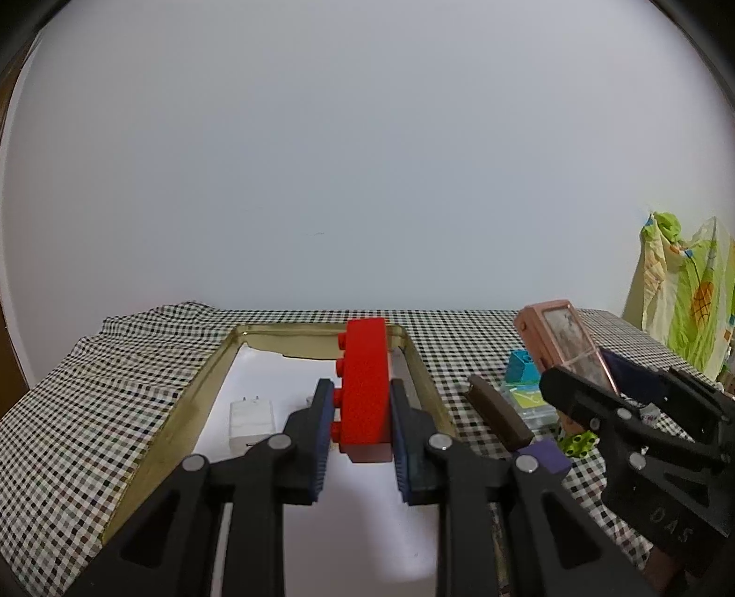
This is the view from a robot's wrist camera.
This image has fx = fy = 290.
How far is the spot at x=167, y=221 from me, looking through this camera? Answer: 17.5 inches
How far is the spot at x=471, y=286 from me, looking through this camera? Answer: 21.2 inches
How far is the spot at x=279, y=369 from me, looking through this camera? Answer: 11.9 inches
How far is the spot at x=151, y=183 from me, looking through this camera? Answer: 16.2 inches
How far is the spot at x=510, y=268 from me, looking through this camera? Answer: 21.0 inches
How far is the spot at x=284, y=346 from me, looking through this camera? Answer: 12.7 inches
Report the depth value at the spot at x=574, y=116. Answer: 16.6 inches
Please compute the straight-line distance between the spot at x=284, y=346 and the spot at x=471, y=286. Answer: 15.0 inches
